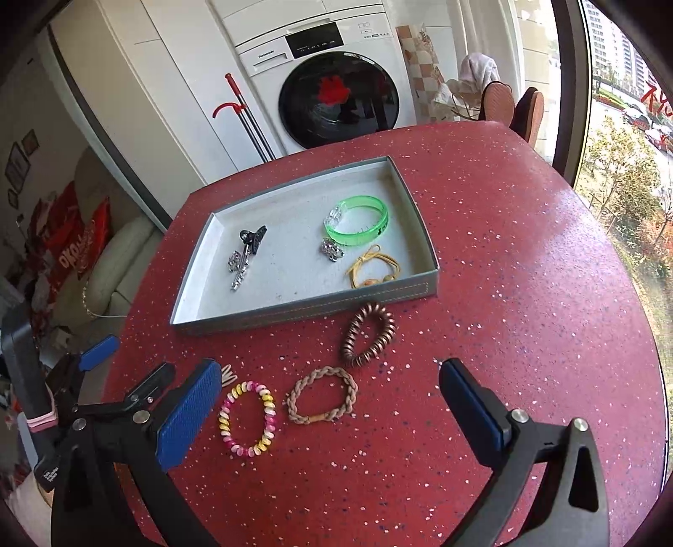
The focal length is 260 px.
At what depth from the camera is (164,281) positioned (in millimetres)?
385

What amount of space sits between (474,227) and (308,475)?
29.1cm

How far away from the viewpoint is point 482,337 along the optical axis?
186mm

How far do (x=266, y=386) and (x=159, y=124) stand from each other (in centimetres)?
92.5

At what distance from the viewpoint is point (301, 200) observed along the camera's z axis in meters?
0.364

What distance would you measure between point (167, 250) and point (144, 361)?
242 mm

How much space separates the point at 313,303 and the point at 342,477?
148 millimetres

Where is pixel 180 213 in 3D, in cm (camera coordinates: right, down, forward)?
(-35.4, -17.5, 52.5)

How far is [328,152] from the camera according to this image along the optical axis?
1.474ft

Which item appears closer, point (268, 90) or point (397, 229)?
point (397, 229)

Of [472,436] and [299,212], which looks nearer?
[472,436]

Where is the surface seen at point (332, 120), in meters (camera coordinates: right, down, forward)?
(0.011, -0.700, 0.923)

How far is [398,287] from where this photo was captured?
0.208 metres

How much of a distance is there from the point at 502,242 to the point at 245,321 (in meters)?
0.280

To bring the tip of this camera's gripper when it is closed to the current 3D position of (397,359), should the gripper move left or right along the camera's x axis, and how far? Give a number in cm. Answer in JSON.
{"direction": "right", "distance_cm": 5.5}

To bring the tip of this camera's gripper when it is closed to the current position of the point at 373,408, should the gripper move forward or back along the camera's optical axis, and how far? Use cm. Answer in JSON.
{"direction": "forward", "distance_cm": 5.5}

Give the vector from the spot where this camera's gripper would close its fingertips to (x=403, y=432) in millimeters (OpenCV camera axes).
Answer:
(54, 72, 37)

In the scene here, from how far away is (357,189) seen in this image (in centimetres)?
34.1

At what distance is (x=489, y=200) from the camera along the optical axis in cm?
26.4

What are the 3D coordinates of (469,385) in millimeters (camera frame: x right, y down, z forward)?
(52, 36, 81)

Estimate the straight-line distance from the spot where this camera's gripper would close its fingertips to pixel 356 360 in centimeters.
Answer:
6.7

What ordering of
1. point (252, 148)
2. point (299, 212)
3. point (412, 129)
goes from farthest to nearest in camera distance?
point (252, 148) > point (412, 129) > point (299, 212)

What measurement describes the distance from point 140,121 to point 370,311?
3.245ft

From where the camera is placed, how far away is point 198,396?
8.4 cm

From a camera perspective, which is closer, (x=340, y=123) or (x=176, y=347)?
(x=176, y=347)

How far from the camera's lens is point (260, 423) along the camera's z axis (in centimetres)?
20.2

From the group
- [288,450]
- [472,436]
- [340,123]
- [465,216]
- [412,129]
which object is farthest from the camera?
[340,123]
